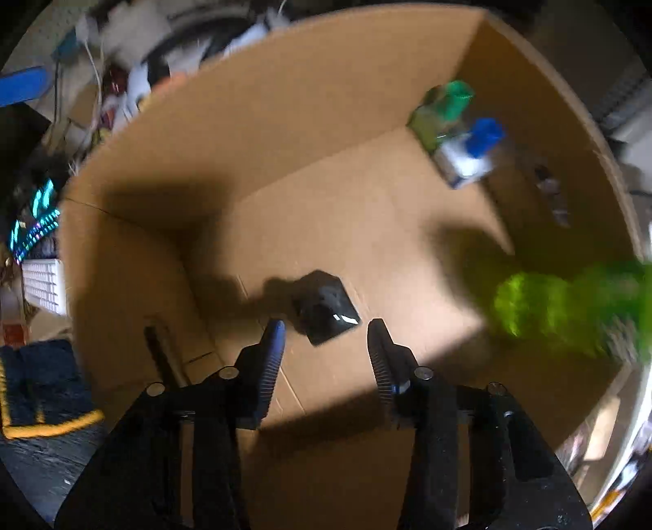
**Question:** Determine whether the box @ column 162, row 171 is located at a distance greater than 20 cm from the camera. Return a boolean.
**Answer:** False

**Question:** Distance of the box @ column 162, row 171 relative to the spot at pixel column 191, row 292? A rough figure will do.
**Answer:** Close to 14 cm.

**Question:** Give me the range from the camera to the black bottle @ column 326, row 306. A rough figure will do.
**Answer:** Depth: 18 cm.

